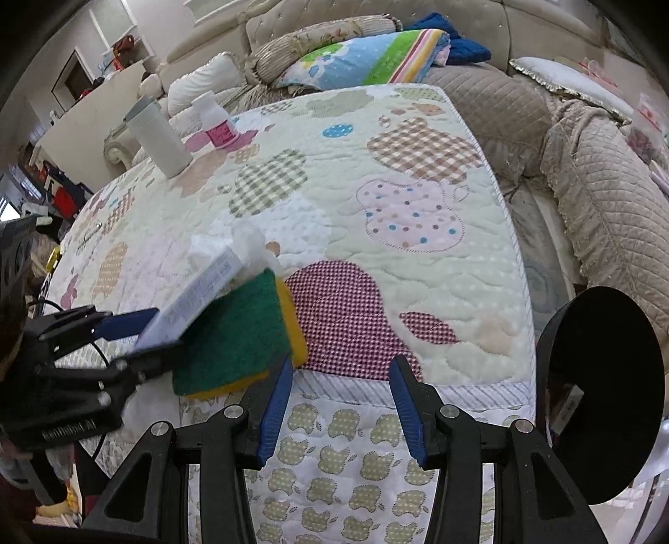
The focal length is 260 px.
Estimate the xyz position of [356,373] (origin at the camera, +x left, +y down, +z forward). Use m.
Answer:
(-0.012, 0.047, 0.154)

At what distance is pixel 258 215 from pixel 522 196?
101.7cm

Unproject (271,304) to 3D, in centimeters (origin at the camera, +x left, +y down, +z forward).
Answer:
(4.0, 0.4, 15.6)

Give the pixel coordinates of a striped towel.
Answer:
[368,59]

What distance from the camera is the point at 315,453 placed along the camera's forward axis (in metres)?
0.136

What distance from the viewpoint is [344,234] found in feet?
0.672

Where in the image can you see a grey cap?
(141, 107)

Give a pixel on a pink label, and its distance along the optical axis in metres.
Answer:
(221, 135), 0.336 metres

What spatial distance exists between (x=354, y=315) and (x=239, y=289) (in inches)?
3.18

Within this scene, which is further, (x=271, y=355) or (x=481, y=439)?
(x=271, y=355)

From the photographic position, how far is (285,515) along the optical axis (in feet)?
0.388

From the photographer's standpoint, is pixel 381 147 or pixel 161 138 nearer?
pixel 381 147

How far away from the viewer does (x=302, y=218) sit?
8.83 inches

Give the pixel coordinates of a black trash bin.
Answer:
(602, 393)

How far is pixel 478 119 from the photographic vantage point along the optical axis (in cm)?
65.9

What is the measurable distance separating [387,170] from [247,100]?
1025mm

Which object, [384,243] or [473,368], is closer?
[473,368]

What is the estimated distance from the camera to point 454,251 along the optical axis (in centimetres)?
17.6

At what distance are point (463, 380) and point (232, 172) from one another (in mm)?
350

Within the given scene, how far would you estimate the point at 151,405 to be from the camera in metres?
0.171

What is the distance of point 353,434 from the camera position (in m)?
0.137
